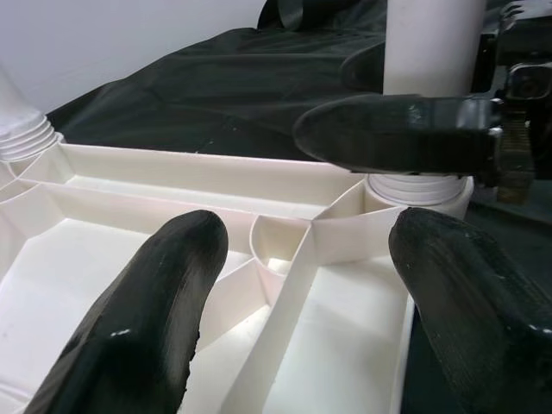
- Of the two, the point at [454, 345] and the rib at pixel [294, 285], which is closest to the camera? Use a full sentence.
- Of the point at [454, 345] and the rib at pixel [294, 285], nearest the camera position is the point at [454, 345].
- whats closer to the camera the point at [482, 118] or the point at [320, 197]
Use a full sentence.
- The nearer to the camera, of the point at [482, 118] and the point at [320, 197], is the point at [482, 118].
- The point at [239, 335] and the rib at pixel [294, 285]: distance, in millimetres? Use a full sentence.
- Measured in 3D, the distance from the point at [239, 335] to the rib at pixel [294, 285] is 37 millimetres.
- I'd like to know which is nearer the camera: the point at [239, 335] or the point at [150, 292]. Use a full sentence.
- Comparing how far the point at [239, 335] and the point at [150, 292] are from the camera, the nearer is the point at [150, 292].
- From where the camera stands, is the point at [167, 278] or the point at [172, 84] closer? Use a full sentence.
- From the camera's viewpoint, the closer of the point at [167, 278] and the point at [172, 84] is the point at [167, 278].
